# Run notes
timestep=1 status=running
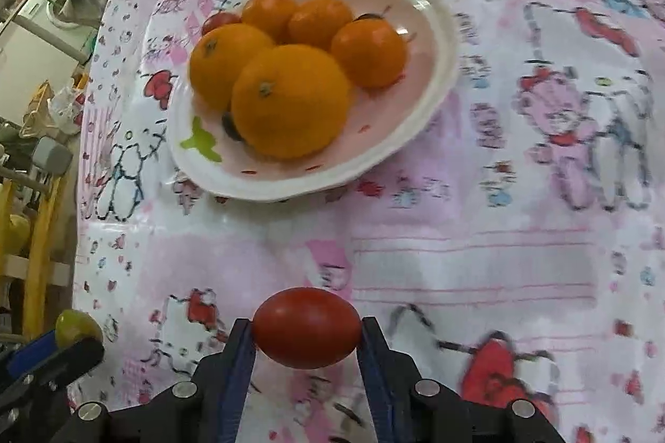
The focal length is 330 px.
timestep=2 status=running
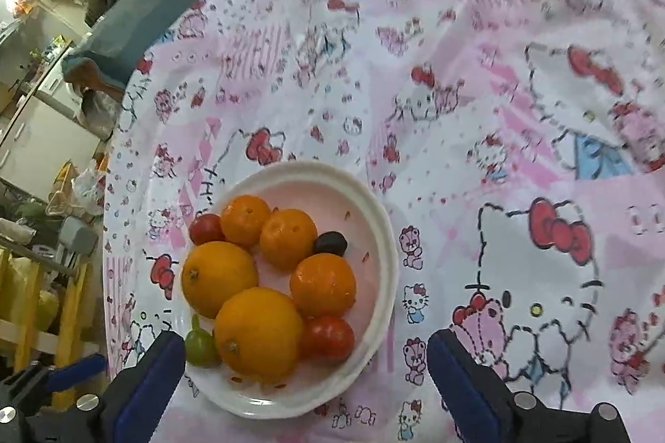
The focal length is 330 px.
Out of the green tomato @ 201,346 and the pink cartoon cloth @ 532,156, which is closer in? pink cartoon cloth
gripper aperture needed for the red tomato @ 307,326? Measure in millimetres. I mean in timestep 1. 40
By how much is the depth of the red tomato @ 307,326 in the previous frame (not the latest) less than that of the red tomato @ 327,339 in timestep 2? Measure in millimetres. 75
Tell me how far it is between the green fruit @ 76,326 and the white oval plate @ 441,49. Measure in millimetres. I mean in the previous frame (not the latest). 249
